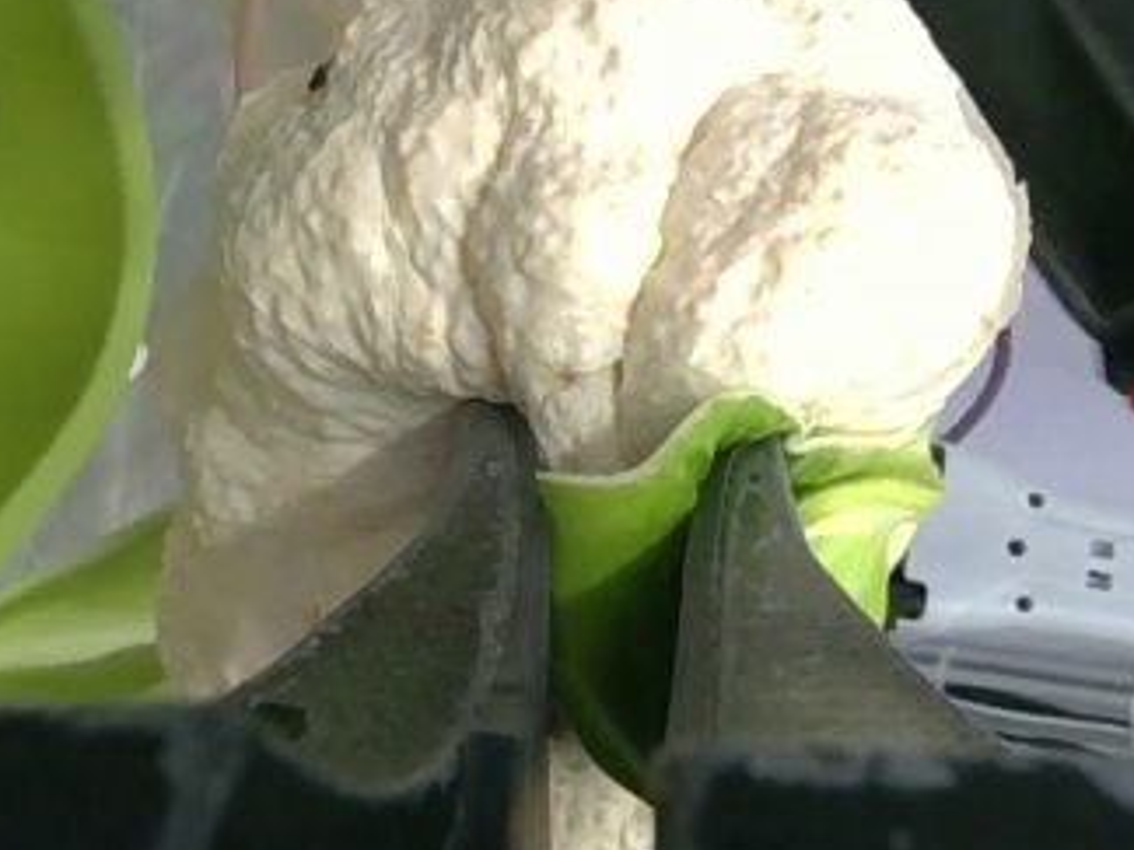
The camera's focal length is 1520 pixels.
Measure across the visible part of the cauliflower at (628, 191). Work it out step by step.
True span ≈ 8.0 cm
Edge pixels: (201, 350), (949, 72)
Span in the image = sqrt((949 - 201)^2 + (350 - 72)^2) = 798 px
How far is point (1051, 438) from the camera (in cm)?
79.5
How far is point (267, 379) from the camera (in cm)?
14.3
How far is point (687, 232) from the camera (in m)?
0.136
